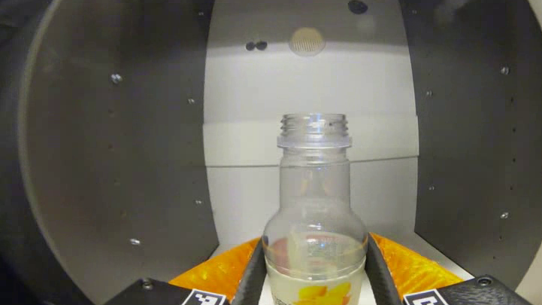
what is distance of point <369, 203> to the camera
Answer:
13.8 in.
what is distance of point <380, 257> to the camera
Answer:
4.3 in.
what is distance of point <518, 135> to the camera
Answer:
4.5 in.
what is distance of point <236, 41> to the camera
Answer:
14.5 in.
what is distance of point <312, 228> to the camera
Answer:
4.5 in.
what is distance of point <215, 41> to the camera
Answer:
14.6 in.
